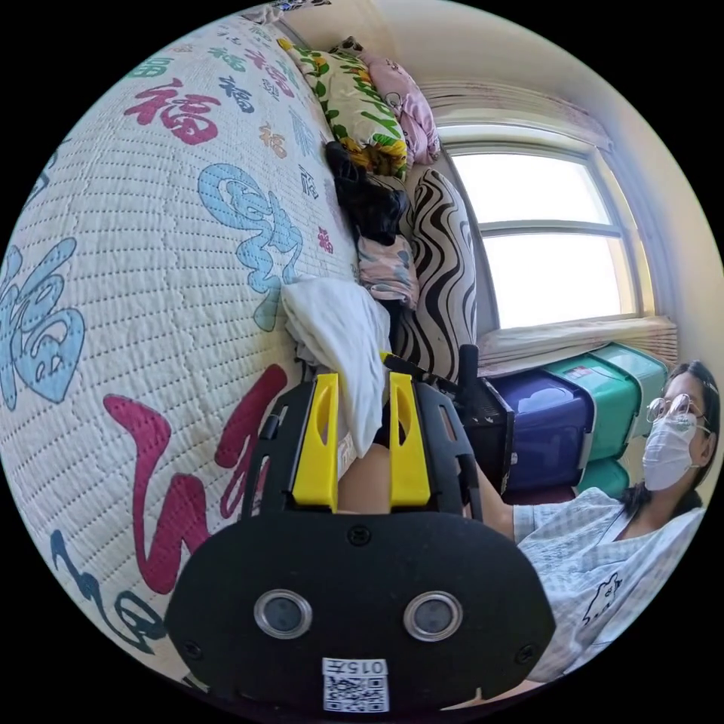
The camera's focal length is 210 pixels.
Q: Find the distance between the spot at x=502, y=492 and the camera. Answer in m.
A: Depth: 0.672 m.
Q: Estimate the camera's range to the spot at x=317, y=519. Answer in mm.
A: 49 mm or so.
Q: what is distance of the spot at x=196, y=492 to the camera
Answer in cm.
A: 9.0 cm, roughly.
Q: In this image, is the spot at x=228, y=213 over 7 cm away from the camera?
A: yes
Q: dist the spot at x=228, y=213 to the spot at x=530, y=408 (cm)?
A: My estimate is 98.7 cm.
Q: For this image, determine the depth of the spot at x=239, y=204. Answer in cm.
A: I'd estimate 14.2 cm.
